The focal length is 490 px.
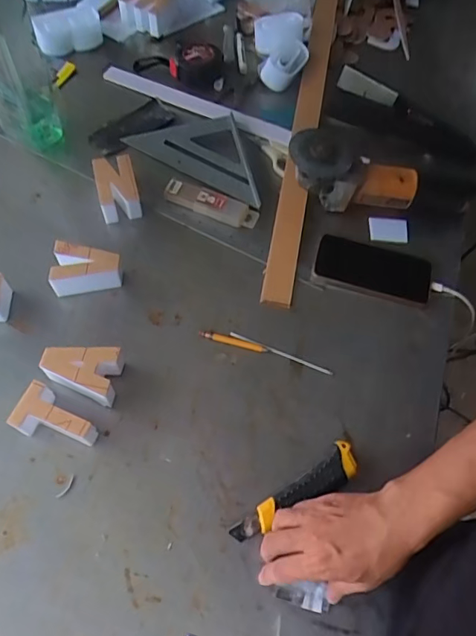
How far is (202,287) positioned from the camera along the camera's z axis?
0.662 meters

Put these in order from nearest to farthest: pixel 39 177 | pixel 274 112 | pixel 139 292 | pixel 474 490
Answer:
pixel 474 490 < pixel 139 292 < pixel 39 177 < pixel 274 112

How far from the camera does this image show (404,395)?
600 millimetres

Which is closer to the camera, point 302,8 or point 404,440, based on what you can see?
point 404,440

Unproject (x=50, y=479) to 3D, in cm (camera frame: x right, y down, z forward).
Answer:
(-20.7, 17.9, 53.9)

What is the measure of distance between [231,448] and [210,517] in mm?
77

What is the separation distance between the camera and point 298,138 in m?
0.671

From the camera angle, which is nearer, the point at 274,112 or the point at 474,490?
the point at 474,490

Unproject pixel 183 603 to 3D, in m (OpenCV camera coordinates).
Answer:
(-0.055, 0.288, 0.492)

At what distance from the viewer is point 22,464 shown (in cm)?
54.6

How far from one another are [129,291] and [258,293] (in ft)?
0.573

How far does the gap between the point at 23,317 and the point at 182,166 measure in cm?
33.5

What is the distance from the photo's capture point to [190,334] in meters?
0.629

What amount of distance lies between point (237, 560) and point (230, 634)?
0.065 meters

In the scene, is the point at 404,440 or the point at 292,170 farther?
the point at 292,170

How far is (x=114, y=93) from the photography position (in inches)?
34.16

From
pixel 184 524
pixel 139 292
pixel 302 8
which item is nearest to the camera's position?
pixel 184 524

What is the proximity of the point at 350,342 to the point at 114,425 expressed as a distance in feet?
1.031

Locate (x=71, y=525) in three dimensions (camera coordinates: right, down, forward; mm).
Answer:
(-176, 220, 518)

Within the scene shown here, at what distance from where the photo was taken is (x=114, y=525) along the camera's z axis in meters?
0.518

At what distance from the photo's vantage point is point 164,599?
0.492 m

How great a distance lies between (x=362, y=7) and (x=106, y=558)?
107.9 centimetres

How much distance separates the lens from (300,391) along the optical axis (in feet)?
1.967
